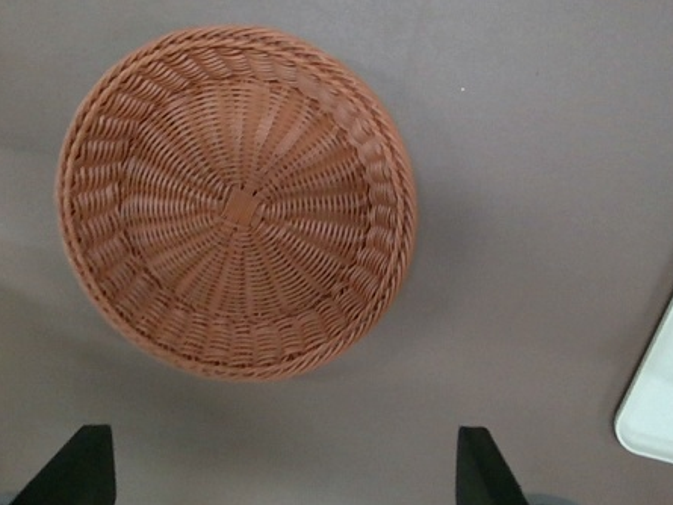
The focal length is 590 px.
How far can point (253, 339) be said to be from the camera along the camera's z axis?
1.754 feet

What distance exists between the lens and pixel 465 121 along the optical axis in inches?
19.61

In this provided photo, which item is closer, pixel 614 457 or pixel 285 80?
pixel 285 80

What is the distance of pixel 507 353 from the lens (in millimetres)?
559

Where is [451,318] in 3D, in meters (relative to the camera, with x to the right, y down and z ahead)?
(0.108, 0.062, 0.550)

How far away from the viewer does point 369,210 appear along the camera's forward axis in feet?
1.671

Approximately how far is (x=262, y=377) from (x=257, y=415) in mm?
92

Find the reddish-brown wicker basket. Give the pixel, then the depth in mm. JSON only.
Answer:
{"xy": [236, 198], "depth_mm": 507}

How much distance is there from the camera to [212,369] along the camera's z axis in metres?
0.514

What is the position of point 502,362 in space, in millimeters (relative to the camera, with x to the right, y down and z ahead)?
(159, 105, 562)

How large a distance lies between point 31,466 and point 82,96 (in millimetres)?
392

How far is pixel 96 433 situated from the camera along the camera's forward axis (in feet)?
0.465

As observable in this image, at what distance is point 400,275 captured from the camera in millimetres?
479

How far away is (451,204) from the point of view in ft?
1.704

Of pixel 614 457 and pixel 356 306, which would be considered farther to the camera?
pixel 614 457

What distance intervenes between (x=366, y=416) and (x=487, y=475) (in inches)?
18.83

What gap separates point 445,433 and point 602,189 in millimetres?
276

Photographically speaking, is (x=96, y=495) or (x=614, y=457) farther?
(x=614, y=457)
